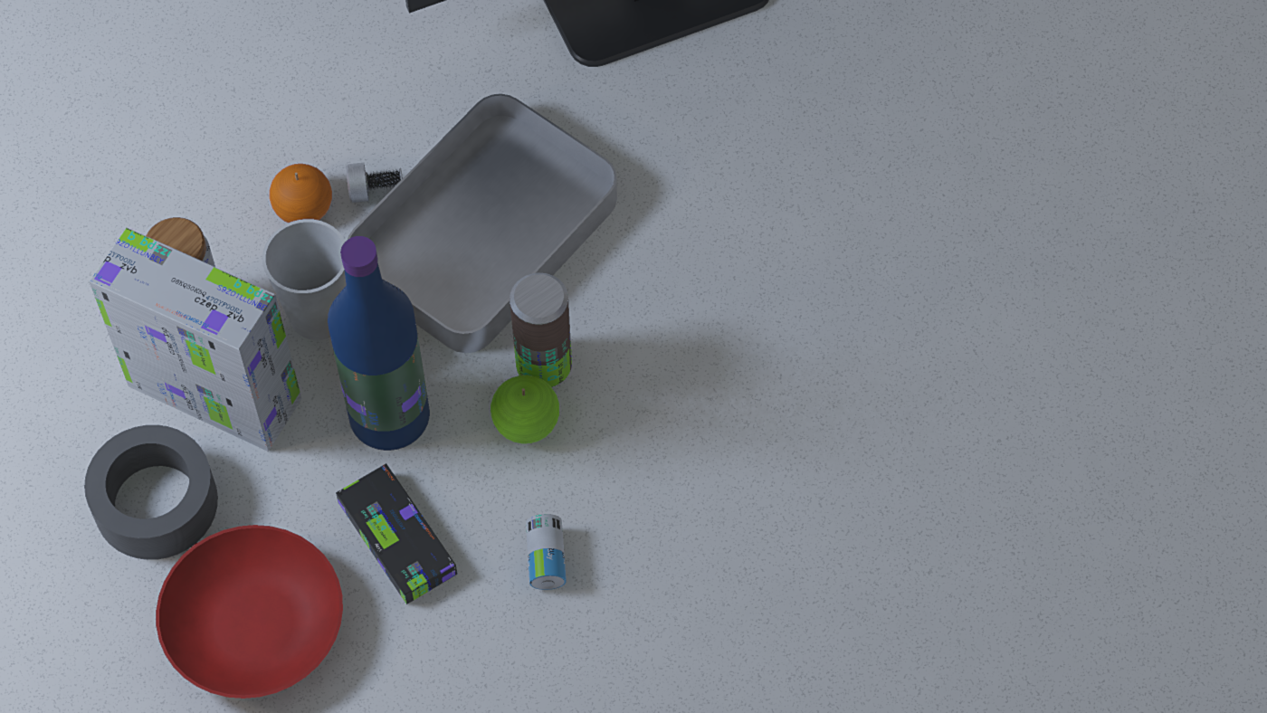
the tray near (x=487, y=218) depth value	2.58 metres
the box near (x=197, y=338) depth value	2.31 metres
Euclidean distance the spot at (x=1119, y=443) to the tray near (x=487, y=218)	0.64 metres
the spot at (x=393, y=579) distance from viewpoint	2.39 metres
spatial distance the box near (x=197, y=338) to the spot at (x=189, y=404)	0.16 metres
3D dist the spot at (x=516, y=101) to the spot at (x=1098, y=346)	0.61 metres
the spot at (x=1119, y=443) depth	2.47 metres
